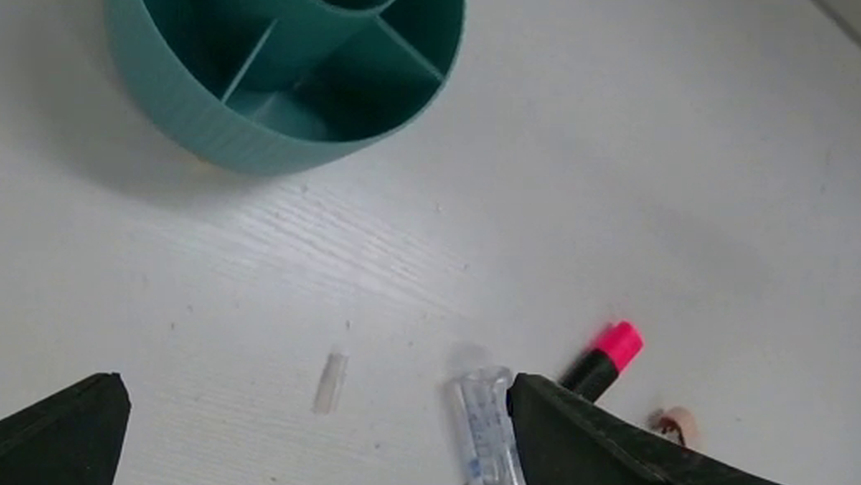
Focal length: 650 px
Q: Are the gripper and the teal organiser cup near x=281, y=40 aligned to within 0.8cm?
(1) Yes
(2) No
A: 2
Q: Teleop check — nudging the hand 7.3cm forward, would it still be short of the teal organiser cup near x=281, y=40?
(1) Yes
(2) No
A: 1
